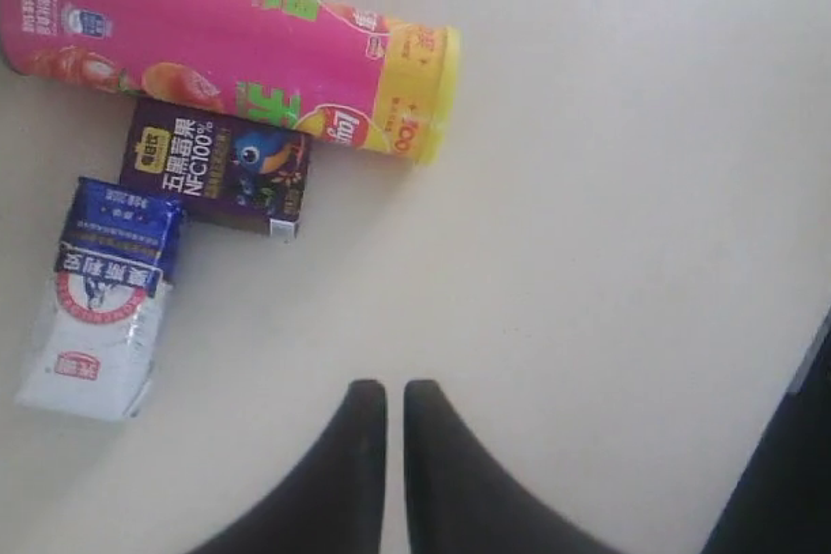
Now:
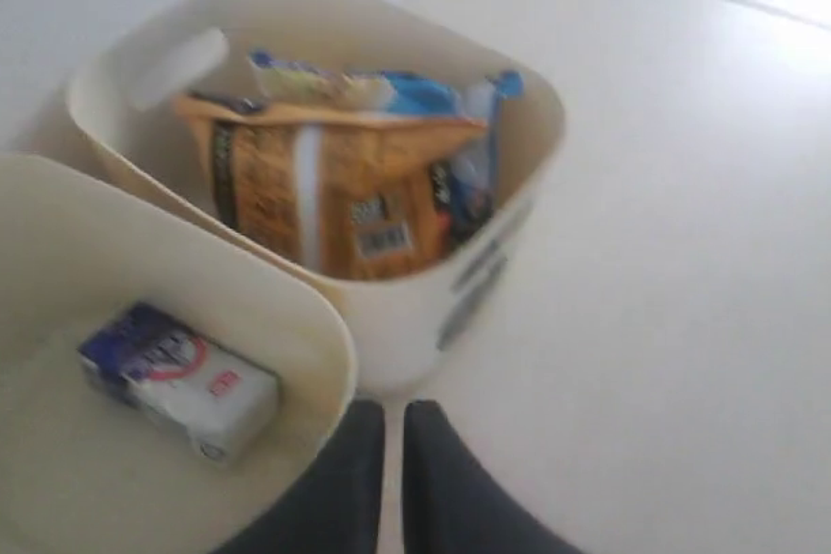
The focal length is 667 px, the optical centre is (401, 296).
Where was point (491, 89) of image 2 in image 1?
out of view
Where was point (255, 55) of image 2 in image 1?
out of view
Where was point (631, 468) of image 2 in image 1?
out of view
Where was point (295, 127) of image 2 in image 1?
out of view
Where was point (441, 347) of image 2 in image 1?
out of view
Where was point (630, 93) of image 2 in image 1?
out of view
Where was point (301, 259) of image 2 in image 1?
out of view
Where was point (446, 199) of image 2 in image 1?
out of view
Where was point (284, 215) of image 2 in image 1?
out of view
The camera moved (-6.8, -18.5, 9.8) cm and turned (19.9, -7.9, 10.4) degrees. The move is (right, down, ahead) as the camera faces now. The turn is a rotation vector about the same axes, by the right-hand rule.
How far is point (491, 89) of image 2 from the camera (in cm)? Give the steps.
Same point in image 1: out of view, so can't triangulate
Estimated depth ≈ 36.7 cm
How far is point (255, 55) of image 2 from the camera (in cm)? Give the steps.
Same point in image 1: out of view, so can't triangulate
Estimated depth ≈ 39.1 cm
